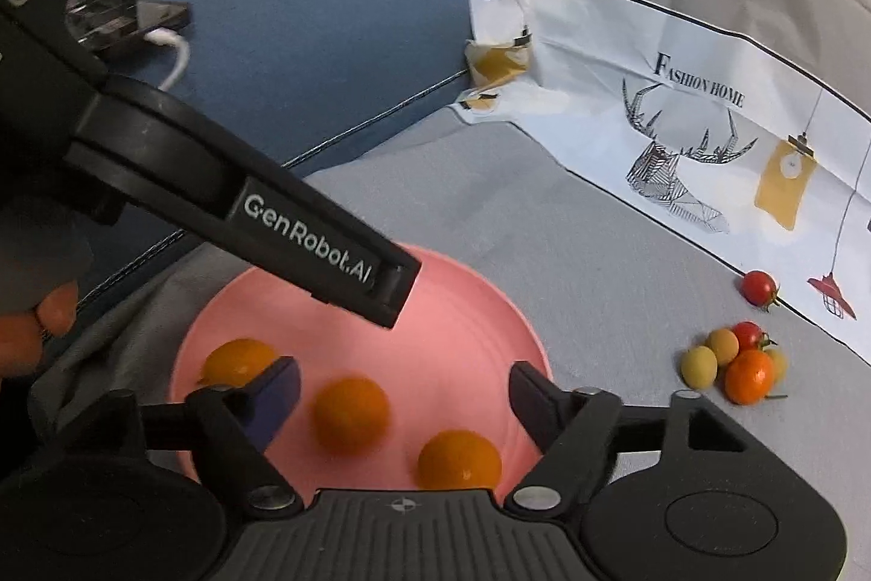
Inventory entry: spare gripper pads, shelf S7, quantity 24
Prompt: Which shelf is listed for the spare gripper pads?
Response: The spare gripper pads are listed on shelf S7.

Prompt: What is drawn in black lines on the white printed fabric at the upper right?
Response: A deer head with antlers

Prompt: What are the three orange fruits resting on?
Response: A round pink plate

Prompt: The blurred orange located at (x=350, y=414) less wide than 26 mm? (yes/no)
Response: no

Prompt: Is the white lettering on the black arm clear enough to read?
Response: Yes, it is readable

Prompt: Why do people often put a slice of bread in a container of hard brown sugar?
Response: Moisture from the bread softens the sugar.

